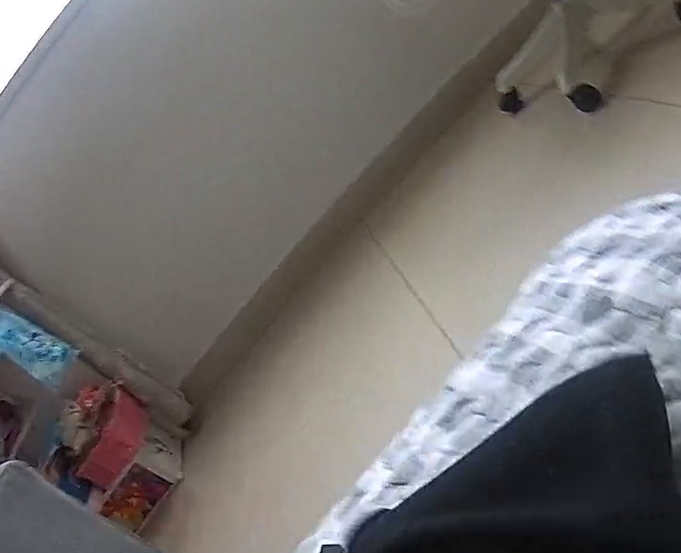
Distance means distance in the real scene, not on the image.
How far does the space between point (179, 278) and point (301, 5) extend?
34.75 inches

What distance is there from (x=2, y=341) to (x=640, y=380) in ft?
5.52

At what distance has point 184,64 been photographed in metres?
1.88

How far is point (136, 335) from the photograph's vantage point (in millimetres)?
2058

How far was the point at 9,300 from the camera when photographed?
71.94 inches

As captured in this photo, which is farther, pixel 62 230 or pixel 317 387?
pixel 62 230

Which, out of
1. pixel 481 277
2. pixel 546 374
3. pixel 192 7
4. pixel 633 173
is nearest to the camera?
pixel 546 374

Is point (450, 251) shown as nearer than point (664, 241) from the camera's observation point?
No

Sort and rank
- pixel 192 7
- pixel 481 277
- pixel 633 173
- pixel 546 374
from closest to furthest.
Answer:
pixel 546 374 < pixel 633 173 < pixel 481 277 < pixel 192 7

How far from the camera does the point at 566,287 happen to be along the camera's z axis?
301 millimetres

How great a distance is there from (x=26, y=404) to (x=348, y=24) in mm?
1423

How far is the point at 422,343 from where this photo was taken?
1283 mm

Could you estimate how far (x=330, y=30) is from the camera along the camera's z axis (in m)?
1.91

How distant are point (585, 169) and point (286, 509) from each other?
2.824 feet

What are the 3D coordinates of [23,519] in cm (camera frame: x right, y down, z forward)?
(-33.0, 23.7, 62.3)

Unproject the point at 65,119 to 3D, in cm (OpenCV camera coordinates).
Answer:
(-79.2, -47.9, 186.6)

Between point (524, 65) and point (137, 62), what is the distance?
1052 mm

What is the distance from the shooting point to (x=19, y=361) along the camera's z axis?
1.58 meters

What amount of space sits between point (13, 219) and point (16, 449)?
68.3 centimetres

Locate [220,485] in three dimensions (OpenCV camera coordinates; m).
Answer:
(-0.294, 0.498, 1.598)

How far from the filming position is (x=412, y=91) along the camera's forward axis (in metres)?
1.99

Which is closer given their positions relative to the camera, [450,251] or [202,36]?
[450,251]

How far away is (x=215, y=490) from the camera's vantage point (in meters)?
1.60
